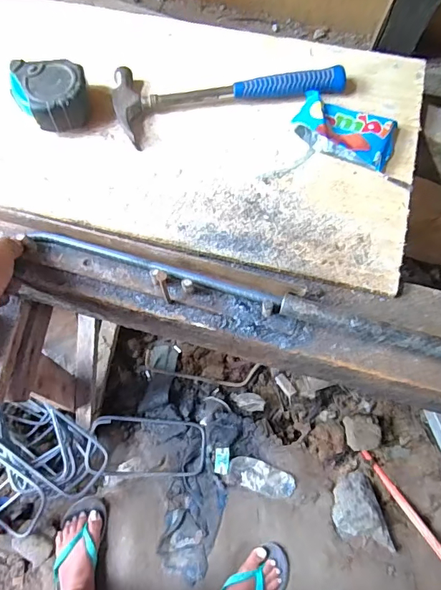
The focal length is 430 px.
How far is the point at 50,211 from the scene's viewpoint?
0.468 m

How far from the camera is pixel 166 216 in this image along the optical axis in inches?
18.40

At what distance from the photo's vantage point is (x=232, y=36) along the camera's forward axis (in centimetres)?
56.9

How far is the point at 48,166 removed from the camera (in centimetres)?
49.1

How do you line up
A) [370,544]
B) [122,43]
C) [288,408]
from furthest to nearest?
[288,408] → [370,544] → [122,43]

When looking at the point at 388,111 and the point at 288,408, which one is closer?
the point at 388,111

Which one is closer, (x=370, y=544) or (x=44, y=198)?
(x=44, y=198)

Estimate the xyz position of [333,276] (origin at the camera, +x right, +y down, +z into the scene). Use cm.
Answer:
(11.5, -1.9, 44.4)

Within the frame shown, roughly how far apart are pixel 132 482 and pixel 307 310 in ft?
2.991

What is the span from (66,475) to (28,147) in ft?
2.771

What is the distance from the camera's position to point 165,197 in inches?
18.73

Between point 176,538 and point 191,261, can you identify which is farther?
point 176,538

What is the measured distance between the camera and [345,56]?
0.540 m

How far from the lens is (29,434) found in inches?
44.06

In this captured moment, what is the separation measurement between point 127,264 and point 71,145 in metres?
0.168

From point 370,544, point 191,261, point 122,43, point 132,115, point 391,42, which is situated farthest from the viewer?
point 370,544

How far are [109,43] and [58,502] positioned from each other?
40.02 inches

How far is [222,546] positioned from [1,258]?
3.191 ft

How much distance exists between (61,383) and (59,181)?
0.592 m

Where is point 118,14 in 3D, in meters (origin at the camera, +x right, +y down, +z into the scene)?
(-0.138, -0.377, 0.584)

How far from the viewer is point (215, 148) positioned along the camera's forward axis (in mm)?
495

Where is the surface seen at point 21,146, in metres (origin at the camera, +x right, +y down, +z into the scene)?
(-0.234, -0.174, 0.505)

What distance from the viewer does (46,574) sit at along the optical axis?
103.2 centimetres
